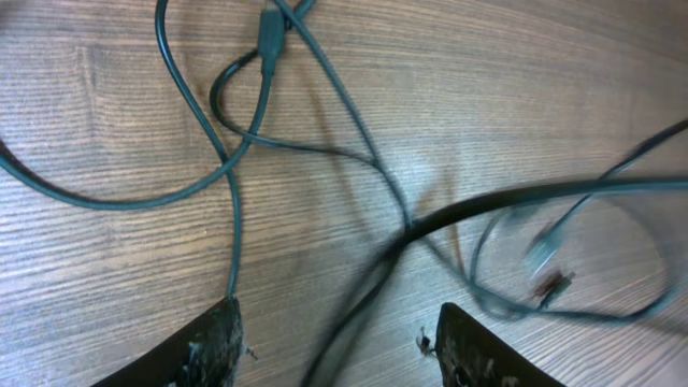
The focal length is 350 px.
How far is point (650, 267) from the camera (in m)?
0.42
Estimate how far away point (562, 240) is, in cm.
31.9
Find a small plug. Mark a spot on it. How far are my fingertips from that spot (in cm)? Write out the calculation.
Where the fingertips would meet: pixel (341, 317), depth ≈ 9.5 cm
Small plug: pixel (273, 30), depth ≈ 17.7 cm
Forward = object depth − fingertip depth = 17.7 − 9.5 = 8.2 cm
Right of the fingertips ≈ -3.5 cm
Down from the fingertips ≈ -11.7 cm
Straight-line distance = √(forward² + right² + down²) = √(8.2² + (-3.5)² + (-11.7)²) = 14.7 cm
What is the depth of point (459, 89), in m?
0.24
